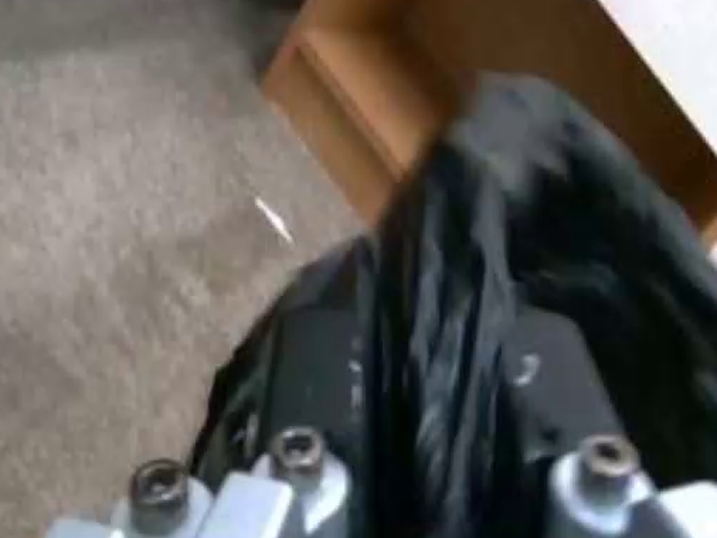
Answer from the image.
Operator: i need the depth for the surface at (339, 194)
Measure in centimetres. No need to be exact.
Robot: 74 centimetres.
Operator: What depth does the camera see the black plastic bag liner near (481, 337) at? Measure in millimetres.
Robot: 108 millimetres.
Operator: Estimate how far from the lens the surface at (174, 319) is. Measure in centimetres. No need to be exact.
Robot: 50 centimetres.
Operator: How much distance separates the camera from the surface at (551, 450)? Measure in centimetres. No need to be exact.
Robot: 9 centimetres.
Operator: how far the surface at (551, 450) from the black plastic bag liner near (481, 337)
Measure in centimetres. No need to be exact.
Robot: 2 centimetres.
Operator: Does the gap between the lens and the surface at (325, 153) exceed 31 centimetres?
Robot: Yep.
